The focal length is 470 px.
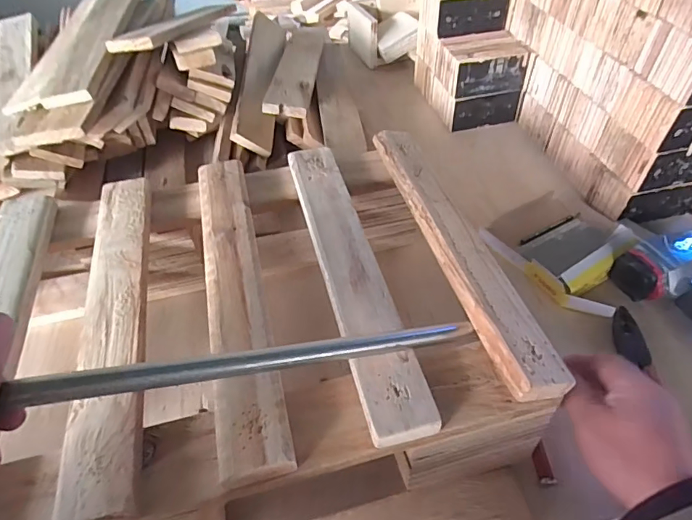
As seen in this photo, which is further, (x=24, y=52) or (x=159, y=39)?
(x=24, y=52)

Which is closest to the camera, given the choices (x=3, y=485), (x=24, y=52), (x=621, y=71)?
(x=3, y=485)

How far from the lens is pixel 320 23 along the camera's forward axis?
163.1 centimetres

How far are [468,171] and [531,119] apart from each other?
0.16 meters

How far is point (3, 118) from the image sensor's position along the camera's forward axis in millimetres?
624

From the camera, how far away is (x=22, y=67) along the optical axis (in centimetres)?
72.4

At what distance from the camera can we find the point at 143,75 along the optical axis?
2.167 ft

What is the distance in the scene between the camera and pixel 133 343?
37.9 cm

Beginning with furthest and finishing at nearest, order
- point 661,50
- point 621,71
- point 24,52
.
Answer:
point 24,52, point 621,71, point 661,50

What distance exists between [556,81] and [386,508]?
63.7 centimetres

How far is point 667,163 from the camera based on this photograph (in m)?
0.58

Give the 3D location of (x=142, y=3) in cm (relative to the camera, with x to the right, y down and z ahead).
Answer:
(-33.3, -41.9, 77.4)

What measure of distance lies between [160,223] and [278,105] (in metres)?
0.24

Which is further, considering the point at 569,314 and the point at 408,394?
the point at 569,314

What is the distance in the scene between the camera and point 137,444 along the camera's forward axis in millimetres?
325

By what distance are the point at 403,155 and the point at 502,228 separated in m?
0.19

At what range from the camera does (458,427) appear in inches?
13.40

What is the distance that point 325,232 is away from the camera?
45.8 centimetres

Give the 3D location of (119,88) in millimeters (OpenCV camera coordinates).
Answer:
(-297, -224, 619)

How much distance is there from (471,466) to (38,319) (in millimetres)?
502

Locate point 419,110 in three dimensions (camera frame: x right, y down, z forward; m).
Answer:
(0.136, -0.276, 0.872)

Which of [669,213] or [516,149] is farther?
[516,149]

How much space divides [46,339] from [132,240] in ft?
0.70
